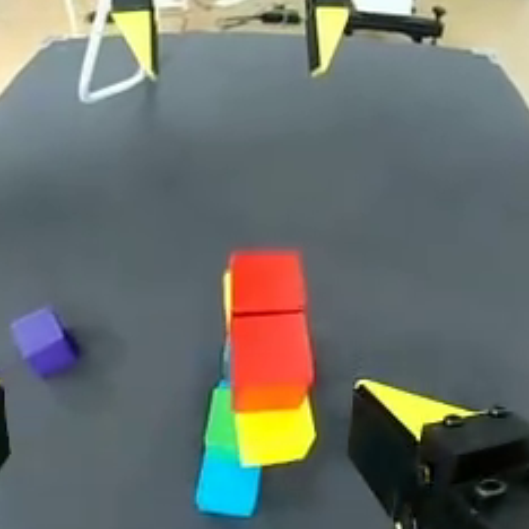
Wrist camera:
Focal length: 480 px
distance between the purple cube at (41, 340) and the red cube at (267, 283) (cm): 16.3
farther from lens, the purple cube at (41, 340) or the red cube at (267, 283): purple cube
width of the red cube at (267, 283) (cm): 3.0
